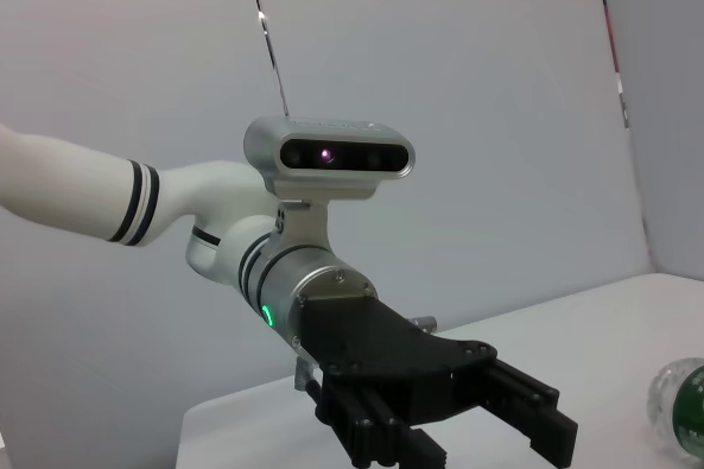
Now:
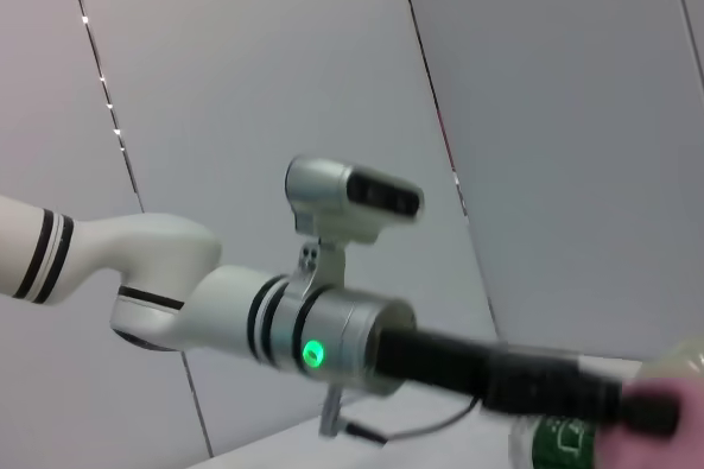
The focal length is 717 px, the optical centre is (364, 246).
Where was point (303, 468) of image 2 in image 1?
hidden
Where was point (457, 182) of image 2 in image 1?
[621, 90]
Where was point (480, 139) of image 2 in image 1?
[651, 42]
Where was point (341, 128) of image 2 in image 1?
[493, 29]
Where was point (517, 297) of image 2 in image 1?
[676, 220]
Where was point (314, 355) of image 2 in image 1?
moved
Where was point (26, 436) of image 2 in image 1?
[182, 323]
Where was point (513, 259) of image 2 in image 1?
[676, 179]
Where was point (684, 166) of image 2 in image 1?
out of view
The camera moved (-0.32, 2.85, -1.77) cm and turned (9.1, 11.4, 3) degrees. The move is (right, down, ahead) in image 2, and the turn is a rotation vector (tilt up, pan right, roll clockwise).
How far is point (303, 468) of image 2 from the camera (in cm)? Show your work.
In image 1: hidden, so can't triangulate
Depth ≈ 68.2 cm
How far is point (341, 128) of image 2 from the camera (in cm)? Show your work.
In image 1: (493, 29)
Lens distortion: small
Without the rotation = (493, 29) rotated by (-9.1, -11.4, -3) degrees = (339, 149)
Shift in y = 149 - 128 = 21 px
Pixels from centre = 149 - 246 = -97 px
Depth = (focal length · move down - pixels from centre · move ahead) / shift = (717 · 2.85 - (-97) · (-1.77)) / 21 = (2043.45 - 171.69) / 21 = 1871.76 / 21 = 89.1 cm
